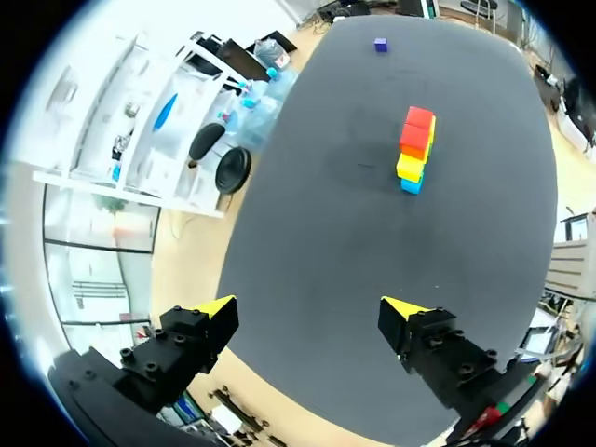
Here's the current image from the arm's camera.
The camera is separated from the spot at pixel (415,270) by 26.7 cm.
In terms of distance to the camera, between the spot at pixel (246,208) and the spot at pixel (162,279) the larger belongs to the spot at pixel (162,279).
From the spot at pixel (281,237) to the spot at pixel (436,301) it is 30.8 cm.
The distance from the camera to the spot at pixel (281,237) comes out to 39.0 cm.
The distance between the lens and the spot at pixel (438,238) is 25.5 cm.
